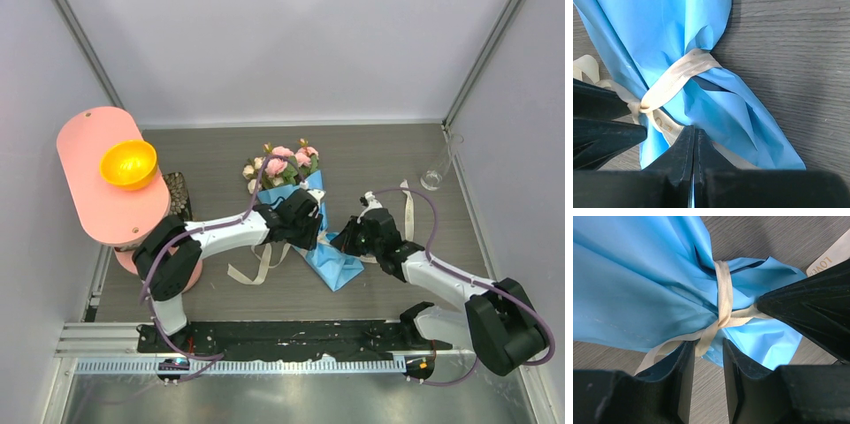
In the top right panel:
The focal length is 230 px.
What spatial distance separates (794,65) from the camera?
6.26 inches

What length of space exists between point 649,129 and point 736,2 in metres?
0.12

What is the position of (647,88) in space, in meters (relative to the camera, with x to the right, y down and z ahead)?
(-0.048, -0.011, 0.170)

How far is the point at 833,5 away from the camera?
0.14 metres

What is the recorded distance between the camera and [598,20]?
0.534ft

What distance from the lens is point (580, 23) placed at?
11.35 inches

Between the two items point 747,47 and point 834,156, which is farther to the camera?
point 747,47

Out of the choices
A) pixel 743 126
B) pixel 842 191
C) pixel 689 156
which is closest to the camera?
pixel 842 191

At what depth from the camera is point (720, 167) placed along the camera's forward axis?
84 mm

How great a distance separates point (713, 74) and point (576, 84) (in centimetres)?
9.2

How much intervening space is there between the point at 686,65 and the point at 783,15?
7.3 cm

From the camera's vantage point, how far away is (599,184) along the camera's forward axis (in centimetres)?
3.2

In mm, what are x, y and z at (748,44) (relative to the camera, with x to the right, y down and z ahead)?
(27, -44, 174)

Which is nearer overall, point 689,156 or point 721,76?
point 689,156

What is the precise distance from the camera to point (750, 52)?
0.570 feet

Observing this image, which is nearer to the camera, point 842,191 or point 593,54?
point 842,191

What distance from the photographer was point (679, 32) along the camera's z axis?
176 mm

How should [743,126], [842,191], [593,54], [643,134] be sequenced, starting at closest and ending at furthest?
[842,191] < [743,126] < [643,134] < [593,54]

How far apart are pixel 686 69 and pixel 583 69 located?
17.7cm

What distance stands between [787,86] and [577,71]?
9.24 inches

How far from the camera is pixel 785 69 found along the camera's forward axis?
16.2 centimetres

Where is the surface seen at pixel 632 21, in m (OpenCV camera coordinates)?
(-0.057, -0.060, 0.165)
